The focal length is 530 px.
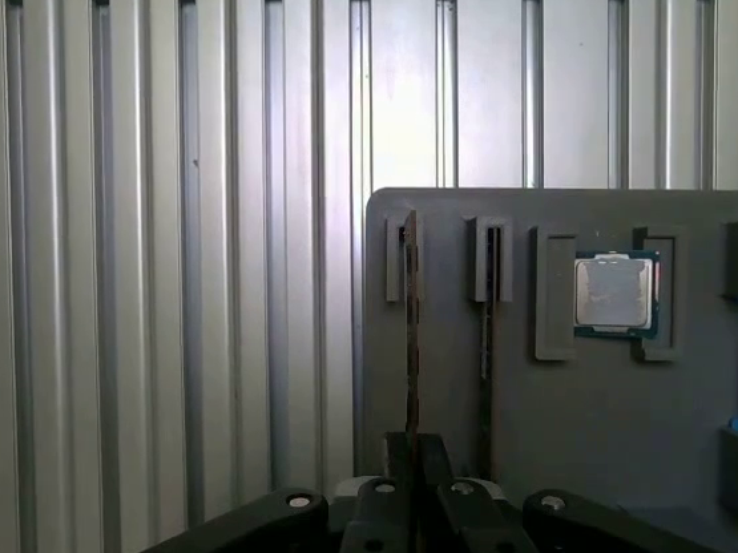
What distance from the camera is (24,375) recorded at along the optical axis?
24.5cm

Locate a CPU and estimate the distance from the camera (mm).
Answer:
(616, 293), 222 mm

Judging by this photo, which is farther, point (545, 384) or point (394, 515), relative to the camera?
point (545, 384)

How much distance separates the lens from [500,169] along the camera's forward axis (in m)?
0.24

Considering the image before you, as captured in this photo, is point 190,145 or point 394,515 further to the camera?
point 190,145

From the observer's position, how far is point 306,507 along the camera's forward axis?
0.10 metres

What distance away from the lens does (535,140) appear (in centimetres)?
23.8

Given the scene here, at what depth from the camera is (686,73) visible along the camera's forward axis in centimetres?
23.6

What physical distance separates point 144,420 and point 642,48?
285 mm

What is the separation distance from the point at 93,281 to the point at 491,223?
18.0 centimetres

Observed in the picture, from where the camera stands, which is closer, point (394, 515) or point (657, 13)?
point (394, 515)

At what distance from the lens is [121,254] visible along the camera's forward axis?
0.794 feet

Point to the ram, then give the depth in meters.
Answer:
[410, 321], 0.231 meters

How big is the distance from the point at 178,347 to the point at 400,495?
16.3 centimetres

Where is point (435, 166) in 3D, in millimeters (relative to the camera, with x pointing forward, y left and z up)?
(239, -30, 50)

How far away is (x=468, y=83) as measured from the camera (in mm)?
239

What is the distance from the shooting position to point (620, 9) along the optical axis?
0.793 ft

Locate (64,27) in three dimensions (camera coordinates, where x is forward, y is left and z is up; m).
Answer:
(0.243, 0.140, 0.115)

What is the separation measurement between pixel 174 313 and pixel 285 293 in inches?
2.04

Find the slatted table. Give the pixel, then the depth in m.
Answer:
(148,295), 0.243 m
